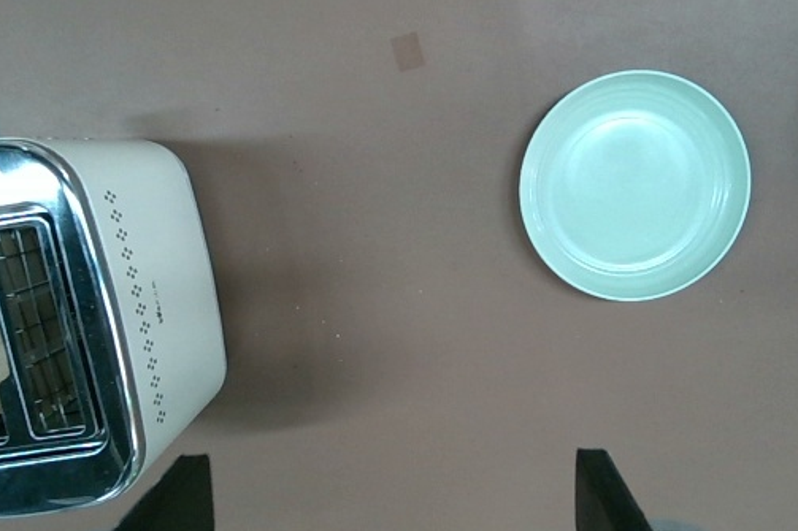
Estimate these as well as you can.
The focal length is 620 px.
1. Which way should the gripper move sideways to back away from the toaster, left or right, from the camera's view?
right
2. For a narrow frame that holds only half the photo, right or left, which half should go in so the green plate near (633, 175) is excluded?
left
